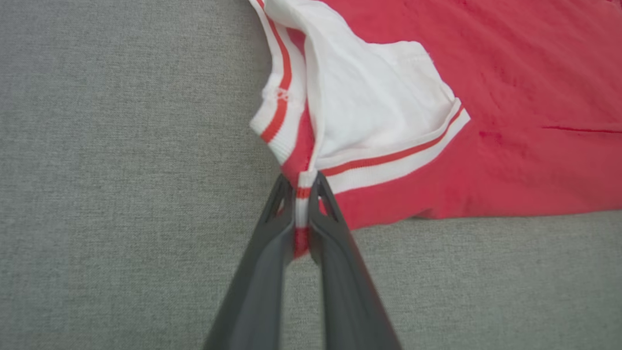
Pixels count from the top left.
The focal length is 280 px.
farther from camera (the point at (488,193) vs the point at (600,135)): point at (600,135)
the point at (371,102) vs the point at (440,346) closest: point at (371,102)
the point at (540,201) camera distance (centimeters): 20.4
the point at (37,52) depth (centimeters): 15.3
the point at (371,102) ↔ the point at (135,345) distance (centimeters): 17.1
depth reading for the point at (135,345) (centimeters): 13.6
